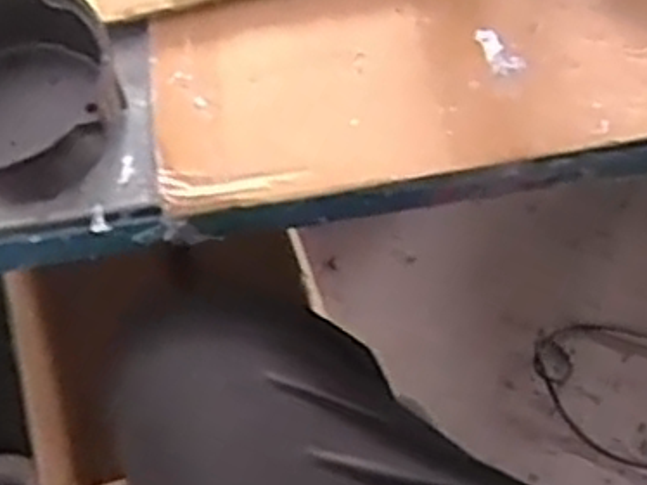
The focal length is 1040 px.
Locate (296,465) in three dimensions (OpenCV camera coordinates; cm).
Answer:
(-1.3, 11.8, 57.9)

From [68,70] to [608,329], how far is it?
2.397 ft

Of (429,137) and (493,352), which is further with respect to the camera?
(493,352)

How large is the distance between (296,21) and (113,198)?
0.533 feet

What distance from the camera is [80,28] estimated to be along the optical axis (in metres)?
0.648

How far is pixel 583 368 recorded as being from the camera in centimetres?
113.0

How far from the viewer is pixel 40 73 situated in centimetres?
64.8

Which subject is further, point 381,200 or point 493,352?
point 493,352

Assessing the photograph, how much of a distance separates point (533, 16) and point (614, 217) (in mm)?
581

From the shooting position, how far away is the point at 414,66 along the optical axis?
2.149ft

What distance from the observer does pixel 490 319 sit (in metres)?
1.186

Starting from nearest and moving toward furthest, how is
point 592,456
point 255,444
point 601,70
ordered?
point 255,444
point 601,70
point 592,456

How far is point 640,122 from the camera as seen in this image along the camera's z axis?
0.623m

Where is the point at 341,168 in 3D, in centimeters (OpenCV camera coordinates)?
(1.1, -4.4, 62.6)

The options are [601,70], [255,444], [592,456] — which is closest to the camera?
[255,444]

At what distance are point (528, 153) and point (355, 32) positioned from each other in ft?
0.462

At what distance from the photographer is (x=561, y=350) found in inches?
44.98

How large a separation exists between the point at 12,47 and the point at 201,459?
26.7 cm

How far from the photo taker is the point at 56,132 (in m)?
0.658

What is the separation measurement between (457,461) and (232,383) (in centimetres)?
14.1

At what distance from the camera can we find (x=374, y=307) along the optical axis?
1180 millimetres

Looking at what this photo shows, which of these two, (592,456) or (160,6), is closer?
(160,6)

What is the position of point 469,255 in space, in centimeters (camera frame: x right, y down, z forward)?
(17.1, 1.6, 121.0)
